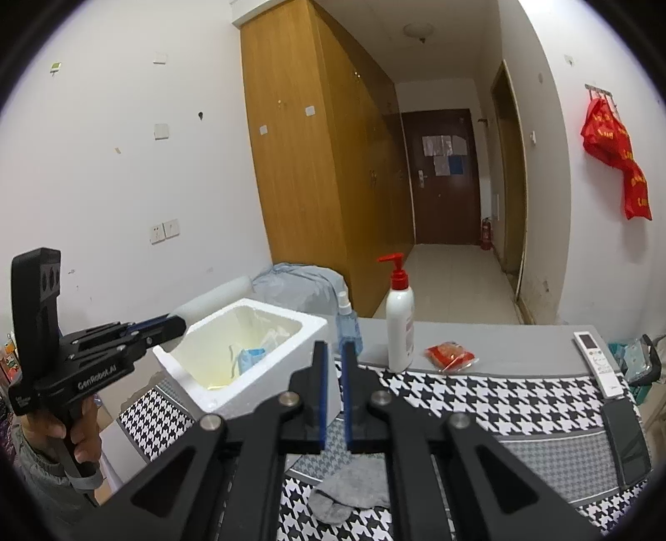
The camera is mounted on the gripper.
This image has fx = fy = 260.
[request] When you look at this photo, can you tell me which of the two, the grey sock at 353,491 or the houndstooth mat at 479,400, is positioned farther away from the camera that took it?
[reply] houndstooth mat
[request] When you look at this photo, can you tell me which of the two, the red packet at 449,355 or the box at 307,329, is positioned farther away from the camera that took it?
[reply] red packet
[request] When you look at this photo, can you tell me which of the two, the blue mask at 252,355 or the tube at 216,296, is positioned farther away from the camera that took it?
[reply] blue mask
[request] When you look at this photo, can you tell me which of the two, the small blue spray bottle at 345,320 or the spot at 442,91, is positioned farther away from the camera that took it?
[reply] spot at 442,91
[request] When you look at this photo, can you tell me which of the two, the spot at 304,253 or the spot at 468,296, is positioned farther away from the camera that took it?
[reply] spot at 468,296
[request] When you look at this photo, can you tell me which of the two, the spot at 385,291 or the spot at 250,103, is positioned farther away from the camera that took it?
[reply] spot at 385,291
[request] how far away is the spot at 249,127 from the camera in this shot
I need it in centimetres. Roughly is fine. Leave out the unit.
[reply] 144
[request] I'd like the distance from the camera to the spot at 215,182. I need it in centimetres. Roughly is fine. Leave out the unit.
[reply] 129
